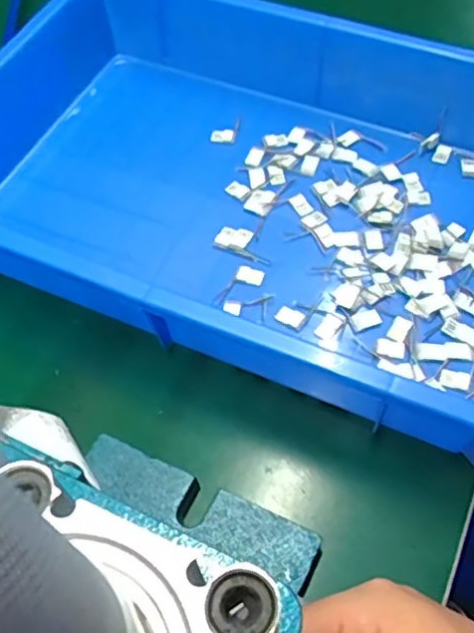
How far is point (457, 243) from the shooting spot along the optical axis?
0.46 meters

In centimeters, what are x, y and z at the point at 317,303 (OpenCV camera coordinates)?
(5.5, -0.9, 44.2)

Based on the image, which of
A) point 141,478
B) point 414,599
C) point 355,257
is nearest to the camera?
point 414,599

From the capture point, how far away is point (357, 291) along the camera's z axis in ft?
1.45

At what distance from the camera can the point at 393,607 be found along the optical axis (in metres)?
0.25

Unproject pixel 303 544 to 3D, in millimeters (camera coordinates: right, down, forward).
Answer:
(37, 127, 345)

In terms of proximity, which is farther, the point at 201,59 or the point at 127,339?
the point at 201,59

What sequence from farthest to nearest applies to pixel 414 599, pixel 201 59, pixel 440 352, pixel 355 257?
pixel 201 59 > pixel 355 257 > pixel 440 352 > pixel 414 599

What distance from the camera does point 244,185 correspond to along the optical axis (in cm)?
50.7

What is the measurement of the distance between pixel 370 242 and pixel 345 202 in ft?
0.14

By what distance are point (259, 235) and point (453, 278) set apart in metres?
0.14

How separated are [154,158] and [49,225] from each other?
3.99 inches

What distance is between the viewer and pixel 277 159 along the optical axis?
520mm

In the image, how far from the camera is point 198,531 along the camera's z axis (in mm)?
351

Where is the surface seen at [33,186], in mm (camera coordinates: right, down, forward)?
(-165, -104, 526)

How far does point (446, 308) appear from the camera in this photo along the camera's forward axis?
17.12 inches

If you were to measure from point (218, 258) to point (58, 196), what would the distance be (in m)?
0.15

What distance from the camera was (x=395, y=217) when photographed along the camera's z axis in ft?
1.58

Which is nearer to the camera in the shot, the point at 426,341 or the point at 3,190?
the point at 426,341

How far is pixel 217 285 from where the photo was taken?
18.05 inches

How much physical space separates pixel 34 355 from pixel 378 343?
9.21 inches

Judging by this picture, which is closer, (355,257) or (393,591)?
(393,591)

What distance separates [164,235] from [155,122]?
0.12 meters
